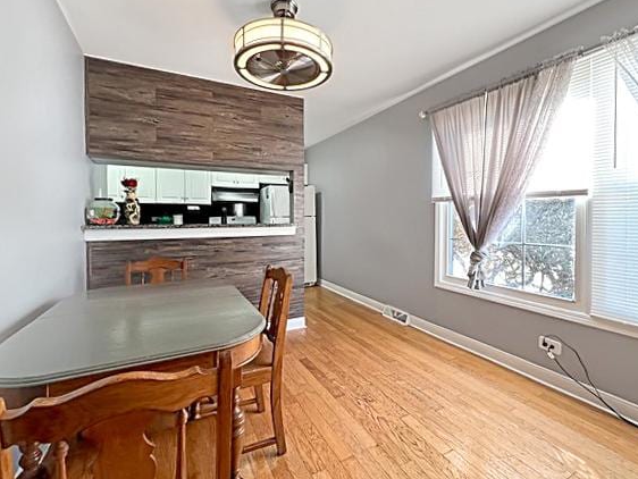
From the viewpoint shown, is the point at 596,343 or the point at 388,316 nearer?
the point at 596,343

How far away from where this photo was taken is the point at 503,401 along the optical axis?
81.9 inches

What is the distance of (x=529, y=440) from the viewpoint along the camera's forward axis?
171 centimetres

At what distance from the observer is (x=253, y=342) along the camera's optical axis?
136 centimetres

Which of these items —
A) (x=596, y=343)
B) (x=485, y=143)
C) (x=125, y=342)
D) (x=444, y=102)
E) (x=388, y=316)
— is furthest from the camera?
(x=388, y=316)

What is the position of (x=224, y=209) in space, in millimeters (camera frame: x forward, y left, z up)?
(4482, 1271, 402)

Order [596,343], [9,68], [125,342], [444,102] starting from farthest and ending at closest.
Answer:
1. [444,102]
2. [596,343]
3. [9,68]
4. [125,342]

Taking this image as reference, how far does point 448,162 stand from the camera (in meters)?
2.85

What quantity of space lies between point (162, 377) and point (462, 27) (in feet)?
8.84

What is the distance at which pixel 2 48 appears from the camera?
1.35 meters

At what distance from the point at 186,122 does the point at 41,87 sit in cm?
133

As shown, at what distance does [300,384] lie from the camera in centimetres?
234

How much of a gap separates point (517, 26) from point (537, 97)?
0.52 meters

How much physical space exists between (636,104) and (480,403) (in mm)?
1940

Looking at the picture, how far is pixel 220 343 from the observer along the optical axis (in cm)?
112

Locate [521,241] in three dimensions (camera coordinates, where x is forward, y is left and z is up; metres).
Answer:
(2.47, -1.53, -0.01)

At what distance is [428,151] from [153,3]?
2.49 metres

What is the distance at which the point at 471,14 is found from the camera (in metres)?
2.10

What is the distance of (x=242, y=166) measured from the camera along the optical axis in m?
3.28

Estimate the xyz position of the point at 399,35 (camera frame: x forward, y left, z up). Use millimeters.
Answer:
(2356, -572, 1449)

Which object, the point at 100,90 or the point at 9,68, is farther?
the point at 100,90

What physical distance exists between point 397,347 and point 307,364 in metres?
0.87
